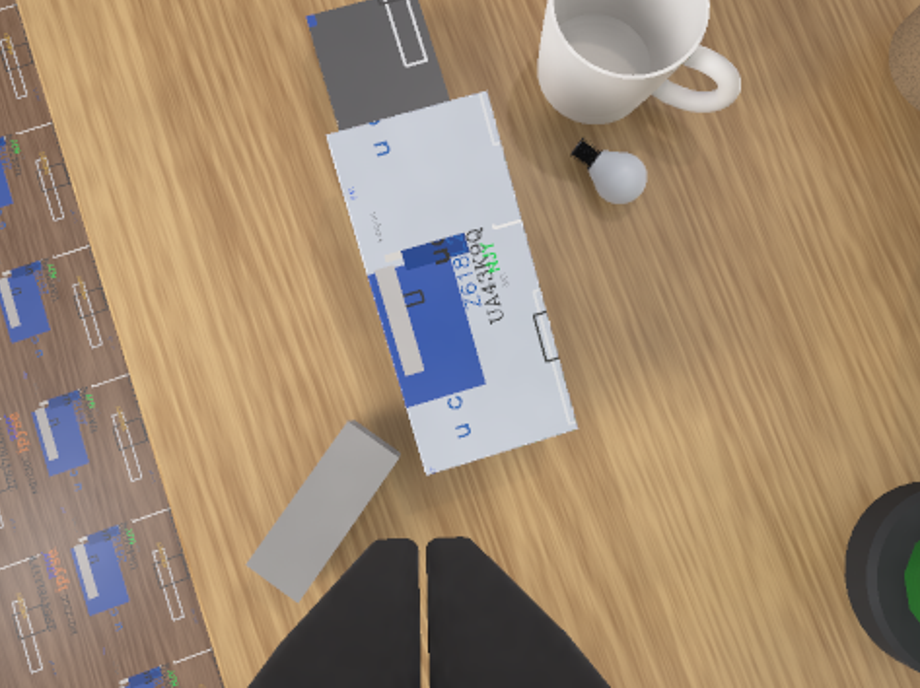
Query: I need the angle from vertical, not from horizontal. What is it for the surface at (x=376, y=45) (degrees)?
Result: 90°
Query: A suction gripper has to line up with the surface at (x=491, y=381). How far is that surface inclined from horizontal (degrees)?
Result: 13°
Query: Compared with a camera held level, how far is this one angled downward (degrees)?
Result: 84°
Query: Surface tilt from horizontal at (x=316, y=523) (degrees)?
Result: 0°
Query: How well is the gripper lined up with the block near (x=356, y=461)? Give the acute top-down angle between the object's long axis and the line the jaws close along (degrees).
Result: 54°
